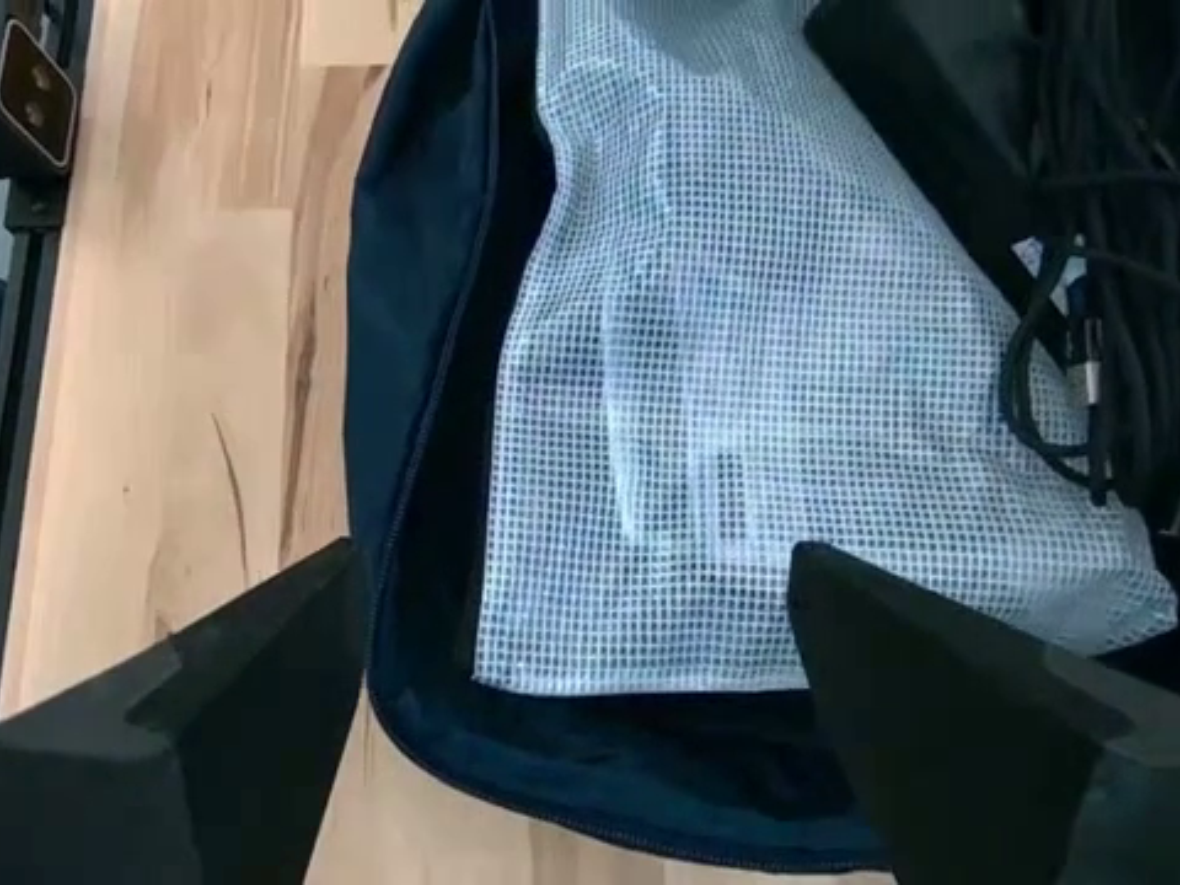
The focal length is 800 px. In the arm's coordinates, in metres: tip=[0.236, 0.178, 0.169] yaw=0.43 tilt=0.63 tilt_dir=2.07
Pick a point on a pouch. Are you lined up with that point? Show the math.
Pouch: pixel (763, 369)
Going straight down, the gripper lands at: (575, 622)
Error right in the image ≈ 0.057 m
Error up in the image ≈ 0.075 m
Image right, in the arm's axes = (cos(yaw), sin(yaw)) = (cos(0.43), sin(0.43)) = (0.909, 0.417)
Image up, in the arm's axes = (-sin(yaw), cos(yaw)) = (-0.417, 0.909)
Move = error right · image right + error up · image up = 0.057 · (0.909, 0.417) + 0.075 · (-0.417, 0.909) = (0.021, 0.092) m
Target = tip + move = (0.236, 0.178) + (0.021, 0.092) = (0.257, 0.270) m
Distance to move = √(0.021² + 0.092²) = 0.094 m
Lined up (within 0.02 m)? 0.094 ≥ 0.02, so no
